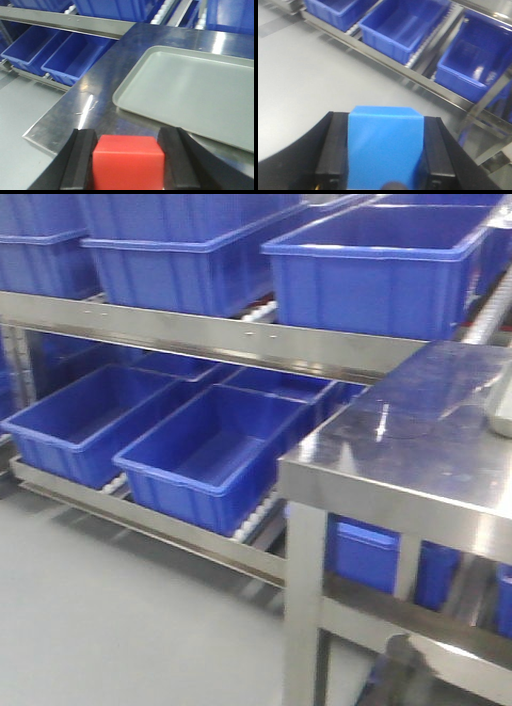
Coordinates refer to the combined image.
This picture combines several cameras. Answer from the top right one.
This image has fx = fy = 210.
(1) What's the z-distance of the bright blue block at pixel (385, 154) from the camera?
Solution: 0.11 meters.
(2) How far back from the lens is point (347, 99)?
Solution: 1.31 meters.
(3) How far away does point (342, 80) sit from the point where this was shot?
Solution: 1.38 meters.
(4) In this picture, how far from the camera is point (295, 87)?
Solution: 1.32 meters.
(5) In three-dimensional space, how far apart are the bright blue block at pixel (385, 154) and point (386, 17)?
Solution: 1.32 meters.
(6) Is it point (328, 77) or point (421, 117) that's closer to the camera?
Solution: Point (421, 117).
(7) Depth estimate for point (386, 17), please.
Solution: 1.31 meters.
(8) So how far away from us is point (378, 42) in this picture?
Solution: 1.21 meters.
